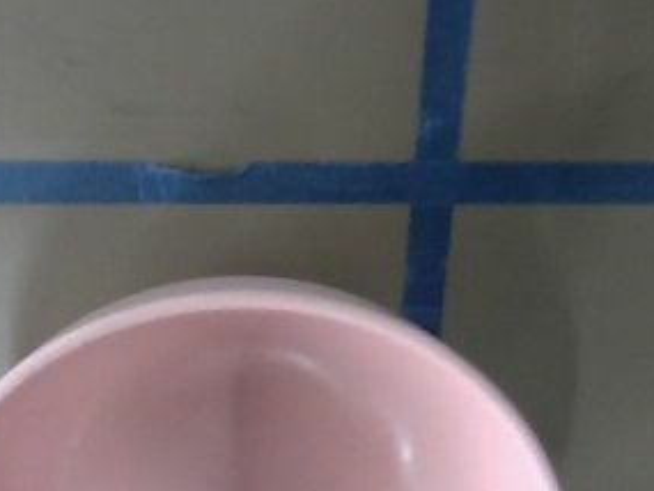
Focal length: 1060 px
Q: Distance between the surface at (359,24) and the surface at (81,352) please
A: 9.0 cm
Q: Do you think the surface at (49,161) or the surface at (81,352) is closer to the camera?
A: The surface at (81,352)
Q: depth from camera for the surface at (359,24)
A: 22.7 cm
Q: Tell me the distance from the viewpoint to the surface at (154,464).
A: 24.4 cm
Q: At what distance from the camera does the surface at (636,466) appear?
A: 26.8 cm
